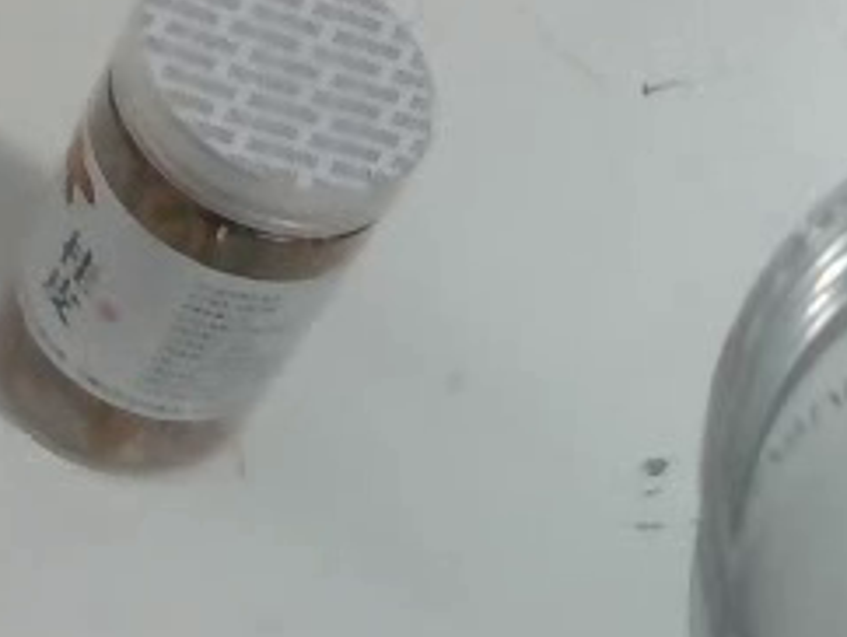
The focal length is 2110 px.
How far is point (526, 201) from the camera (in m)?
0.610
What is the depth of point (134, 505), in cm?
49.8
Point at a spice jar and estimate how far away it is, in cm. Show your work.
Position in the image: (257, 120)
Edge pixels: (73, 147), (329, 276)
Span in the image = √((329 - 73)² + (276 - 147)²) = 287 px
True span ≈ 5.7 cm
Depth = focal length · true span / span in the image = 2110 · 5.7 / 287 = 41.9 cm
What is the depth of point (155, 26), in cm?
41.6
